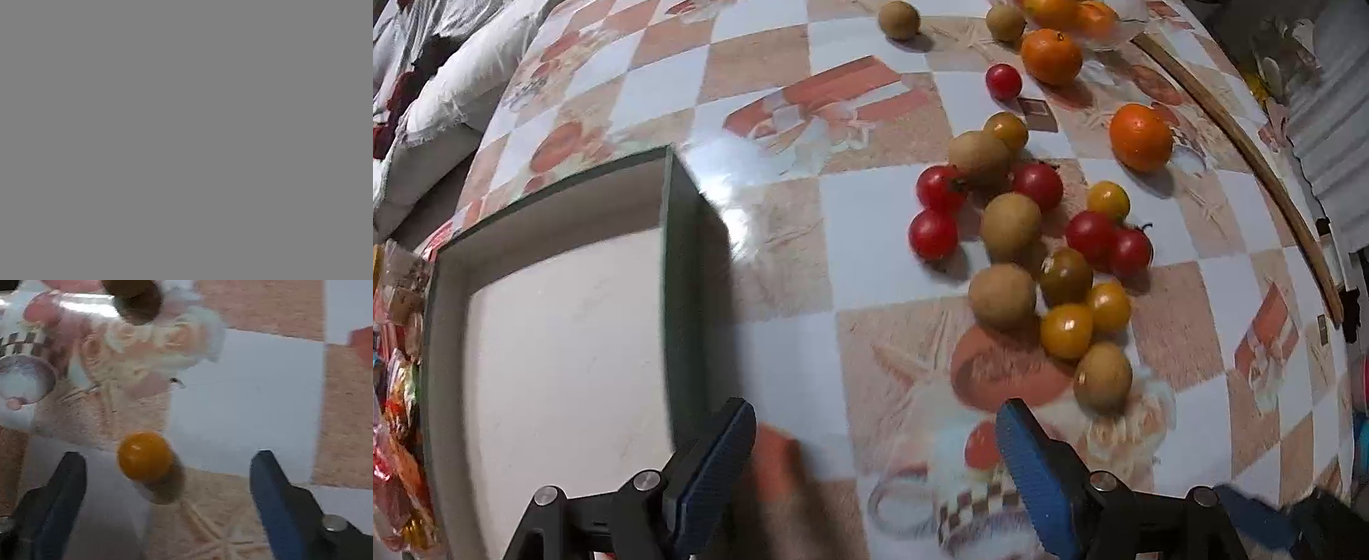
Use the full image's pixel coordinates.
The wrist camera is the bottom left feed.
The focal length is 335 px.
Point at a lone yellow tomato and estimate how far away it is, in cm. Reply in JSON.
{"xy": [146, 456], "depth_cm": 12.3}
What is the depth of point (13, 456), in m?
0.150
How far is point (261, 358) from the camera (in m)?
0.142
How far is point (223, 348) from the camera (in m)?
0.146
